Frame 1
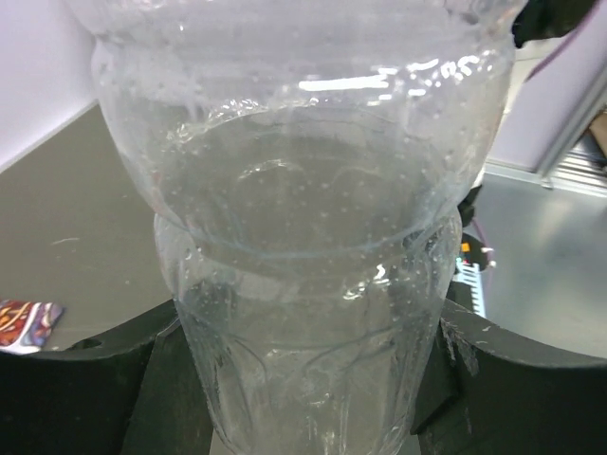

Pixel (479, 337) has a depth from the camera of 80 mm.
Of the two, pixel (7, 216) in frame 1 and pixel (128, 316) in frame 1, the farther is pixel (7, 216) in frame 1.
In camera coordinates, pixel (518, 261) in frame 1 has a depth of 632 mm.
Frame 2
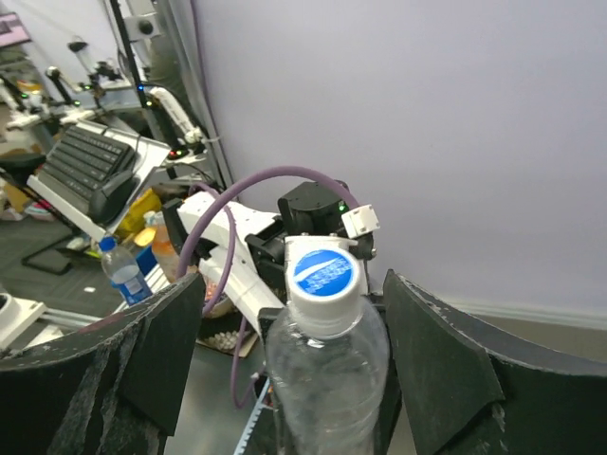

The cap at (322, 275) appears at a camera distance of 153 mm.
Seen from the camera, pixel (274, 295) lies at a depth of 588 mm.
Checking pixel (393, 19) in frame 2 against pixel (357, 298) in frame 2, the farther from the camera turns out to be pixel (393, 19) in frame 2.
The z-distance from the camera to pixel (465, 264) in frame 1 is 603 mm.
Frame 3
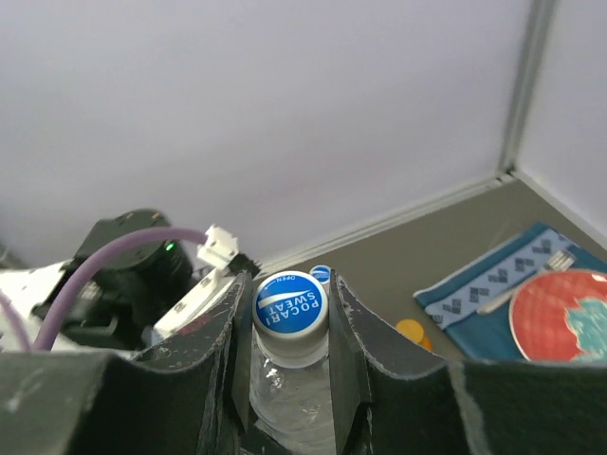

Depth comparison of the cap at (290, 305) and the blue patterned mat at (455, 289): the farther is the blue patterned mat.
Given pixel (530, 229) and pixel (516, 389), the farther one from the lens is pixel (530, 229).
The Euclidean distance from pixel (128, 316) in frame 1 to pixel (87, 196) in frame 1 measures 266 mm.
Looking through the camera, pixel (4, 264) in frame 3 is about 637 mm away.
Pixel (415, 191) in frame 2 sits 702 mm from the camera.
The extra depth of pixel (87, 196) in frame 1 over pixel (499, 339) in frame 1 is 547 mm.
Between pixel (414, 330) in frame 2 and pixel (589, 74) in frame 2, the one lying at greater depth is pixel (589, 74) in frame 2.
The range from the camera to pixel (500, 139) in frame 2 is 593 mm.
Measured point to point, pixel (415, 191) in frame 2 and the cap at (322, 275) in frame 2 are 594 mm apart.
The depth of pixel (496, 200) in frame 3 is 779 mm.
